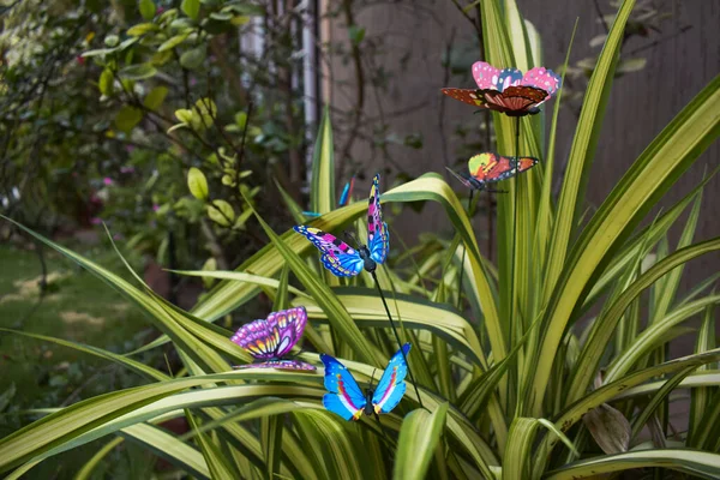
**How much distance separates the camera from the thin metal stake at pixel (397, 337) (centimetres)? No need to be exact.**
I'd say 73 cm.

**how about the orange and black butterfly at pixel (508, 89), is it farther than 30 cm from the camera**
Yes

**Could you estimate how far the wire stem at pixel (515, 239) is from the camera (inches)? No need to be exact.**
That's 36 in.

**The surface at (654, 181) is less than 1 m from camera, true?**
Yes

